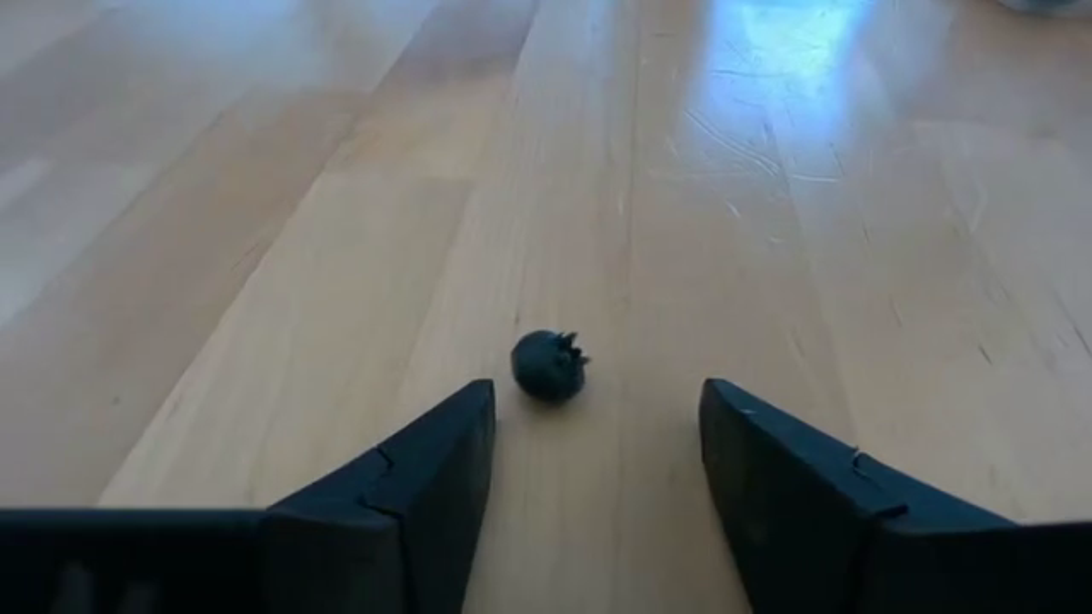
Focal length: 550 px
Input: Determine the physical width of the tiny dark berry. [m] Just the number.
Output: 0.015
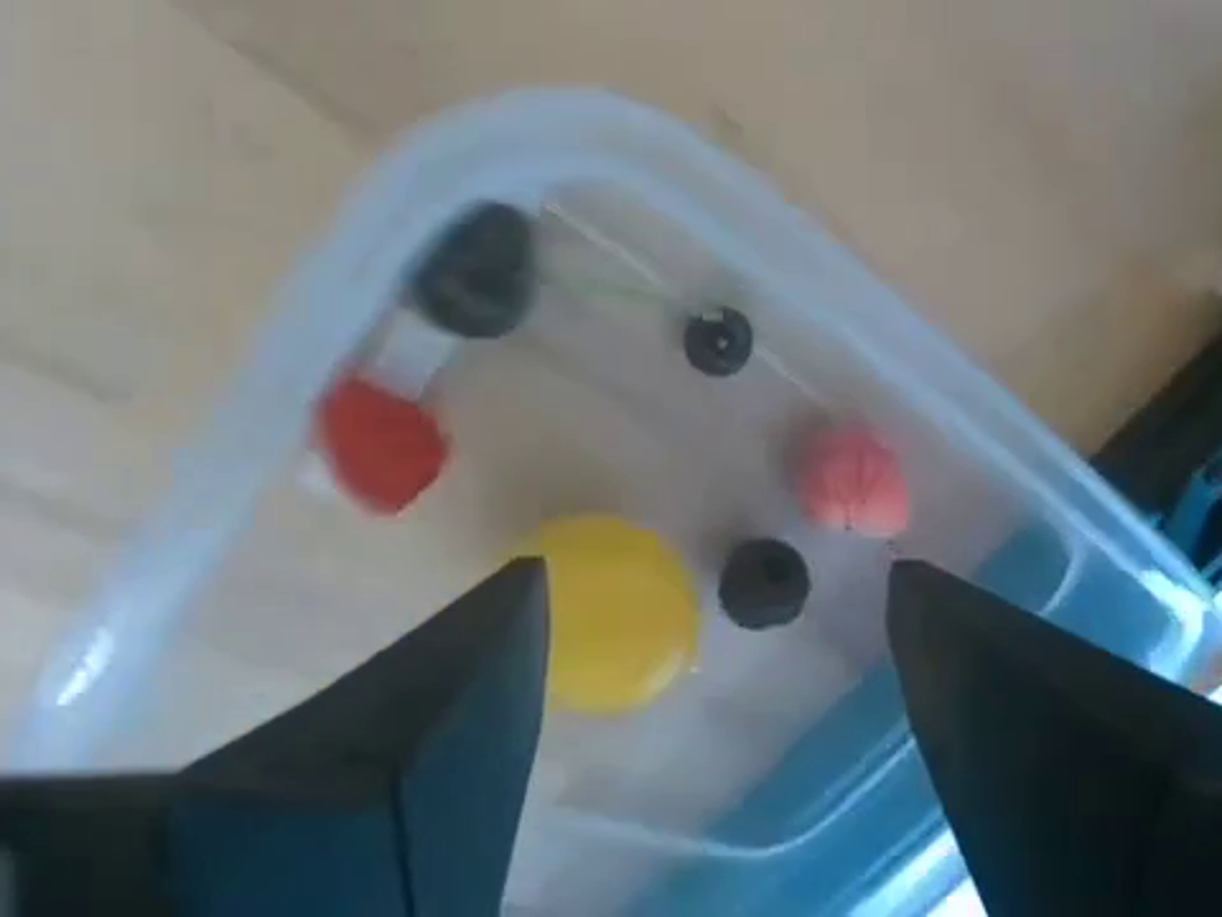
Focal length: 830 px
Input: Determine the physical width of the red berry seen at (380, 439). [m] Just the number.
Output: 0.027
